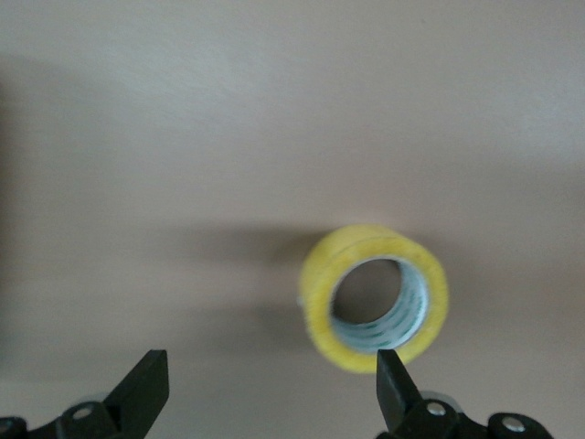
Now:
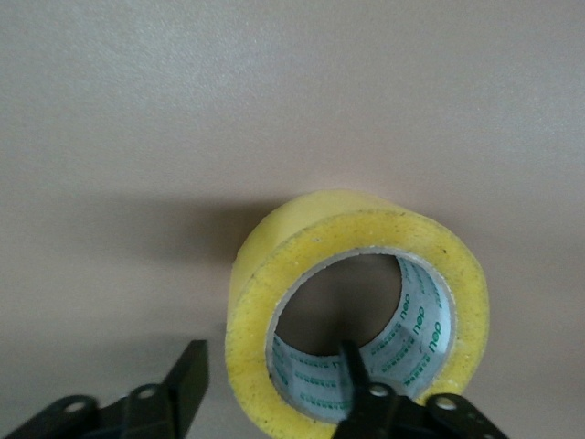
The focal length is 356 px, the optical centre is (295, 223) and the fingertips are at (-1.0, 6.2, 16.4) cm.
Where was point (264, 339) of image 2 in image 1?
[327, 306]
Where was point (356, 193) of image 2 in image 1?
[370, 226]
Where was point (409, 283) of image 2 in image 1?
[404, 275]
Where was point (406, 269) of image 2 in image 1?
[401, 267]
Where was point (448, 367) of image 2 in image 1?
[427, 321]
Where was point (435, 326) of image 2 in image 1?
[419, 299]
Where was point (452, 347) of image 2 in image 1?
[428, 309]
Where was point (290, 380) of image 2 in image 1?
[341, 325]
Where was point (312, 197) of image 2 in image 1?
[345, 229]
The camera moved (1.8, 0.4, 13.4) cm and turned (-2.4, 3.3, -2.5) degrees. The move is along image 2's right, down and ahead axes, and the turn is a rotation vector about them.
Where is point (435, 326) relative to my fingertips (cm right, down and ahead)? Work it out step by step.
Match in image 1: (419, 299)
Lens distortion: small
With the camera's turn undone = (419, 299) rotated by (2.4, -3.3, 2.5) degrees = (393, 287)
Disparity in x = 393 - 435 = -42 px
Pixels from centre = 393 - 295 = 98 px
Depth = (focal length * move right - pixels from centre * move ahead) / disparity = (356 * 1.8 - 98 * 13.4) / (-42) = (640.8 - 1313.2) / (-42) = -672.4 / (-42) = 16.0 cm
Right of the camera = (x - centre x) * depth / focal length = (435 - 295) * 16.0 / 356 = 6.3 cm
Down from the camera = (y - centre y) * depth / focal length = (326 - 223) * 16.0 / 356 = 4.6 cm
Offset = (right, down, depth) - fingertips = (6.3, 4.6, 16.0) - (-1.0, 6.2, 16.4) = (7.3, -1.6, -0.4) cm
Would the fingertips close on that exact spot? no
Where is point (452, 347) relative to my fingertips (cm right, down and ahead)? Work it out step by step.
Match in image 1: (428, 309)
Lens distortion: small
With the camera's turn undone = (428, 309) rotated by (2.4, -3.3, 2.5) degrees = (401, 297)
Disparity in x = 401 - 452 = -51 px
Pixels from centre = 401 - 295 = 106 px
Depth = (focal length * move right - pixels from centre * move ahead) / disparity = (356 * 1.8 - 106 * 13.4) / (-51) = (640.8 - 1420.4) / (-51) = -779.6 / (-51) = 15.3 cm
Right of the camera = (x - centre x) * depth / focal length = (452 - 295) * 15.3 / 356 = 6.7 cm
Down from the camera = (y - centre y) * depth / focal length = (347 - 223) * 15.3 / 356 = 5.3 cm
Offset = (right, down, depth) - fingertips = (6.7, 5.3, 15.3) - (-1.0, 6.2, 16.4) = (7.7, -0.9, -1.1) cm
Would the fingertips close on that exact spot? no
